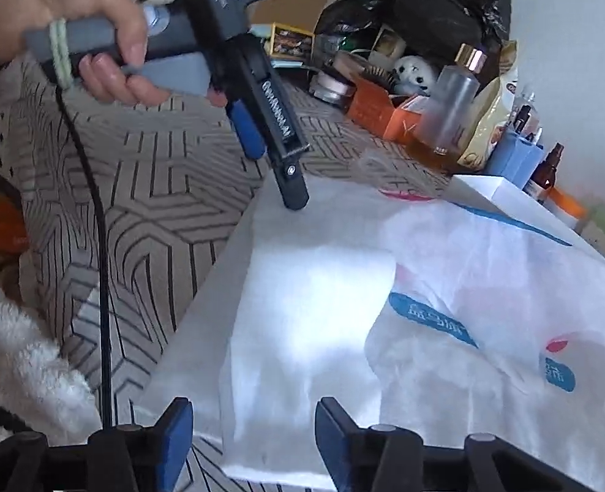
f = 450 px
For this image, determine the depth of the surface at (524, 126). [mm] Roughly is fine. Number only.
652

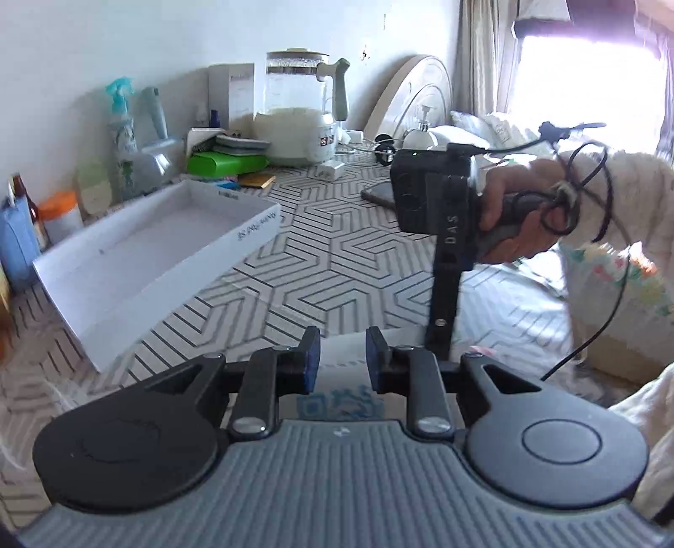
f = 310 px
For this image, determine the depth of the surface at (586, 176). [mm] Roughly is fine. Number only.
217

